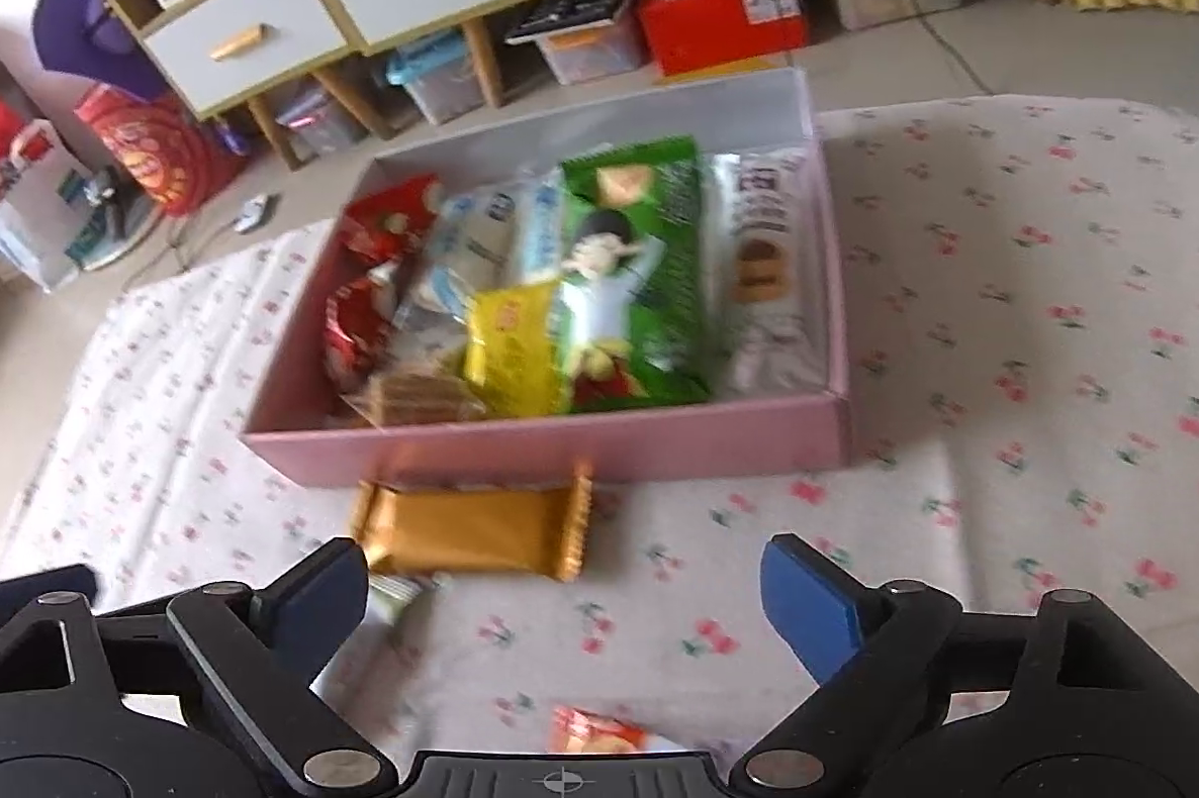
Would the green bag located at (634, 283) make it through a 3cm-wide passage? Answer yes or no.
No.
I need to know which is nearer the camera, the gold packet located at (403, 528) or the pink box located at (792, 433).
pink box
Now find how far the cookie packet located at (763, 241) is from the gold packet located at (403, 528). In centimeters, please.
18.2
